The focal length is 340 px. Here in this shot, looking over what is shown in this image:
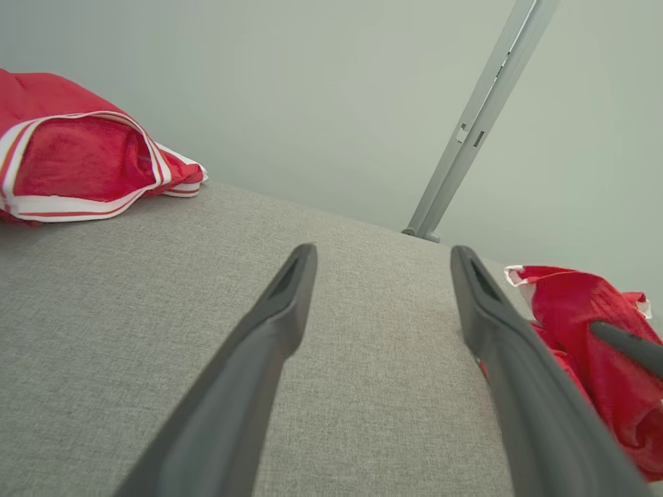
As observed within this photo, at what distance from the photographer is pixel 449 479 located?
20.5 centimetres

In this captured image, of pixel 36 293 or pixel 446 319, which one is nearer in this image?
pixel 36 293

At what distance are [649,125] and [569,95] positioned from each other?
0.22 m

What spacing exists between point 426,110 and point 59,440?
67.2cm

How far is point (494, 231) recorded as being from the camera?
0.79 m

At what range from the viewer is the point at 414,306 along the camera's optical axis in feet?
1.07

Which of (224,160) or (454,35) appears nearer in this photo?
(454,35)

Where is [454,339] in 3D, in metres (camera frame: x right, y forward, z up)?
(0.114, 0.303, -0.084)

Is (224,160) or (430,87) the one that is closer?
(430,87)

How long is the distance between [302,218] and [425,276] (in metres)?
0.16

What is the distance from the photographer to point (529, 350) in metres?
0.07

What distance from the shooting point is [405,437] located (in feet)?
0.72

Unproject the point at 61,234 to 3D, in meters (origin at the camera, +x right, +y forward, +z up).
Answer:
(-0.210, 0.279, 0.011)

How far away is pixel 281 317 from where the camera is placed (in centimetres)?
8.0

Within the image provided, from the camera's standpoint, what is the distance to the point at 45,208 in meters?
0.27

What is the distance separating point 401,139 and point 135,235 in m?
0.53

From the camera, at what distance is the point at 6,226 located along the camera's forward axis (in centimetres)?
27.2
